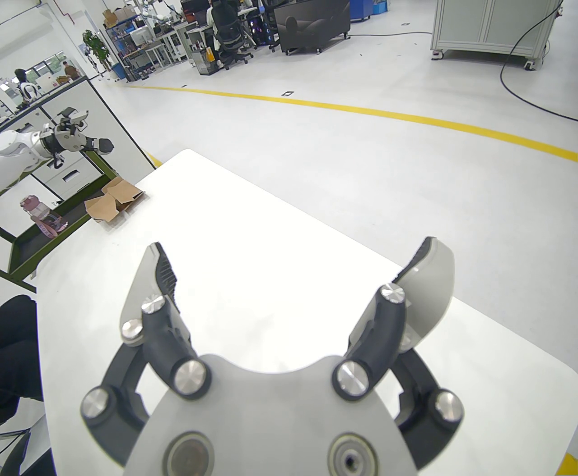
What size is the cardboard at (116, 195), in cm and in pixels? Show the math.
Real size ≈ 13.4 cm
Endpoints: (91, 216), (131, 184)
Size in the image = sqrt((131 - 91)^2 + (216 - 184)^2) = 51 px
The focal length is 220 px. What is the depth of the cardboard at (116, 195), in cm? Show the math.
Depth = focal length * real size / size in the image = 220 * 13.4 / 51 = 57.8 cm
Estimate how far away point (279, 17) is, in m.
2.440
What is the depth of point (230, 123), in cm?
201.0
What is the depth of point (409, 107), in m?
1.640
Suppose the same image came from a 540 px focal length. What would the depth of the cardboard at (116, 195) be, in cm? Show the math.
Depth = focal length * real size / size in the image = 540 * 13.4 / 51 = 141.9 cm
